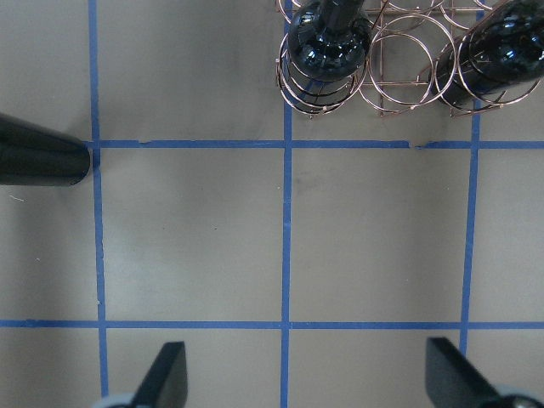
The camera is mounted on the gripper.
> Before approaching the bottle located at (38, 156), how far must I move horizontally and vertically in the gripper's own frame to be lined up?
To line the gripper up with the bottle located at (38, 156) in its own frame, it should move 23.9 cm left and 7.8 cm up.
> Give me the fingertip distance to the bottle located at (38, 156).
From the fingertips, the distance to the bottle located at (38, 156) comes to 34.1 cm.
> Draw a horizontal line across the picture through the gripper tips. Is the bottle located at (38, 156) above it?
Yes.
